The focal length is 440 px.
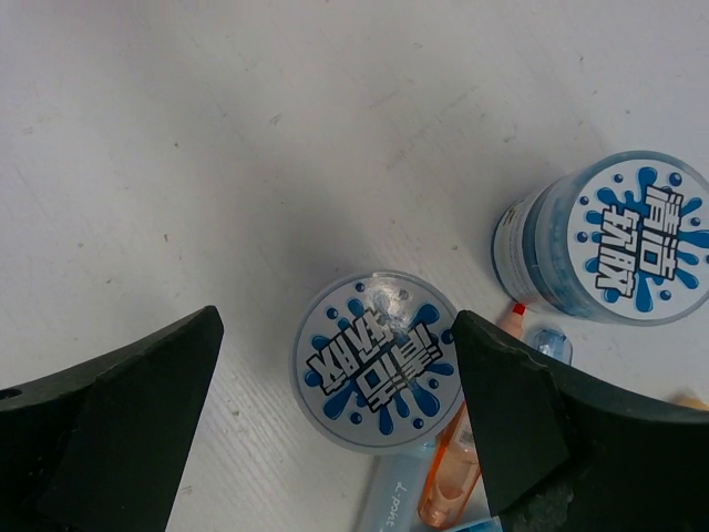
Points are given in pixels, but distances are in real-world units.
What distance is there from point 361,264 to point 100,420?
15.2 centimetres

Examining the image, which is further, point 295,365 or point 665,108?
point 665,108

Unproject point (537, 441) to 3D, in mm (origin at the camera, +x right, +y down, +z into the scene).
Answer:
(36, 34, 86)

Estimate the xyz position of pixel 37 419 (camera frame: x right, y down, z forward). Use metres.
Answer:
(-0.048, 0.022, 0.065)

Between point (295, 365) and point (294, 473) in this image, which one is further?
point (294, 473)

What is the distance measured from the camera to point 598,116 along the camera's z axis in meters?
0.23

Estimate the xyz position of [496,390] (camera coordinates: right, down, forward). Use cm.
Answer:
(3.6, 3.0, 10.9)

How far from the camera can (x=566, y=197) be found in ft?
0.51

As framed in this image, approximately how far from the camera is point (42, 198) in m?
0.22

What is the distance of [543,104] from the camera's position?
22.6 cm

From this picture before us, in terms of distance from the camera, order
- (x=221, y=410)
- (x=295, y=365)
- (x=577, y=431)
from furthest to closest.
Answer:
(x=221, y=410) > (x=295, y=365) > (x=577, y=431)

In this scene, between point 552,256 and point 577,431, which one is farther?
point 552,256

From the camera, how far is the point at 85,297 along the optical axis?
0.22 meters

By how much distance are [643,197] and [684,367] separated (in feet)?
0.40

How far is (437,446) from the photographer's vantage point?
8.26 inches

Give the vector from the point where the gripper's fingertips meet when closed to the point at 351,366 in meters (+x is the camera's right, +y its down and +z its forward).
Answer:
(0.005, 0.016, 0.000)

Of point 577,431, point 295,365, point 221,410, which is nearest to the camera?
point 577,431

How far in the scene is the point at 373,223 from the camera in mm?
221

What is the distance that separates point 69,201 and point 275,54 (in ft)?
0.42

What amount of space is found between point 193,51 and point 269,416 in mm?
190

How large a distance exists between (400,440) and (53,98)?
0.769 feet

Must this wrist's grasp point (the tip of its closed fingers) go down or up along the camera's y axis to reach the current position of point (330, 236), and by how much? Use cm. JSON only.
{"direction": "up", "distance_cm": 3.5}

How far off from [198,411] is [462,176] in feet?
0.54

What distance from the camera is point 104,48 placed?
220 millimetres

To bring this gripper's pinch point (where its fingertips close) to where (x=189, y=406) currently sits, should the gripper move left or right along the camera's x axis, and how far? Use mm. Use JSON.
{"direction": "left", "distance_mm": 41}

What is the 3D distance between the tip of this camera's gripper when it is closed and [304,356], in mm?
17

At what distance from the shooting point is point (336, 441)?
0.491 ft
